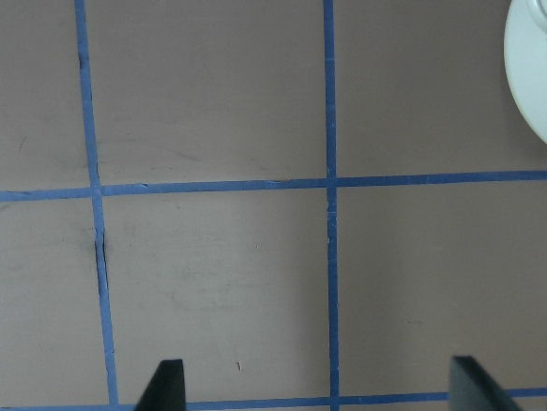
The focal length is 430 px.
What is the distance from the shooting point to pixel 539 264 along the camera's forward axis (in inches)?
17.78

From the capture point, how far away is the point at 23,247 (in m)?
0.45

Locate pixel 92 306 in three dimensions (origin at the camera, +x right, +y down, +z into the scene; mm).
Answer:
(-191, 107, 460)

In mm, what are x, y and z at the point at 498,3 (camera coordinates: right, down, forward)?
(219, -197, 419)

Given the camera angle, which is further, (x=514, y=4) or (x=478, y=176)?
(x=478, y=176)

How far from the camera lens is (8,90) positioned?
433mm

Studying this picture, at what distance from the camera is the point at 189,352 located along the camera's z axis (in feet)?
1.53

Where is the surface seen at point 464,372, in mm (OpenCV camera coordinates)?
(59, 51, 131)

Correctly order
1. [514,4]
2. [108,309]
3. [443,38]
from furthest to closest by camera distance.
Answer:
[108,309], [443,38], [514,4]

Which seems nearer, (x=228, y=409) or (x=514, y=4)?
(x=514, y=4)

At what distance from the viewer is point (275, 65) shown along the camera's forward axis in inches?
16.84

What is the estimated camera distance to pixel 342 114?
1.422ft

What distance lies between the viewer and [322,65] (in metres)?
0.43

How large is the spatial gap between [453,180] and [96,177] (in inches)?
14.32

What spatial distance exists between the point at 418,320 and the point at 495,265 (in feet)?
0.33

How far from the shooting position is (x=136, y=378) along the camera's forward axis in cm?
47.0

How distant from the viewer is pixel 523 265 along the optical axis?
45.2cm

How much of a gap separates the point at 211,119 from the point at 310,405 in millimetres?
324

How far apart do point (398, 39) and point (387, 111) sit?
0.226 ft

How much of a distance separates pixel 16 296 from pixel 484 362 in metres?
0.51

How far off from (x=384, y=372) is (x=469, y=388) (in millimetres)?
369

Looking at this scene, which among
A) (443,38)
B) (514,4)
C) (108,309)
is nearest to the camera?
(514,4)

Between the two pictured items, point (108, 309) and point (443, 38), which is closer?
point (443, 38)
